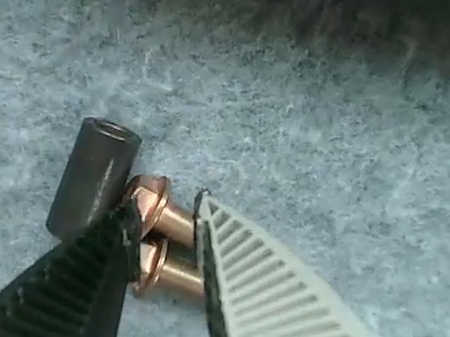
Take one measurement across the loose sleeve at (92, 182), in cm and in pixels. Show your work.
True size ~ 1.8 cm
Edge pixels: (63, 171), (121, 193)
Size in the image = sqrt((121 - 63)**2 + (193 - 171)**2) = 62 px
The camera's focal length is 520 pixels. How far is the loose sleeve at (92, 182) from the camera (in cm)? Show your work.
Distance from the camera = focal length * true size / size in the image = 520 * 1.8 / 62 = 15.1 cm
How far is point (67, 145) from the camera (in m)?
0.158
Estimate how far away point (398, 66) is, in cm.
15.7
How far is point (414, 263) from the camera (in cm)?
17.0
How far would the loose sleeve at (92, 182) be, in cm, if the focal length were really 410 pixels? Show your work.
Distance from the camera = focal length * true size / size in the image = 410 * 1.8 / 62 = 11.9 cm
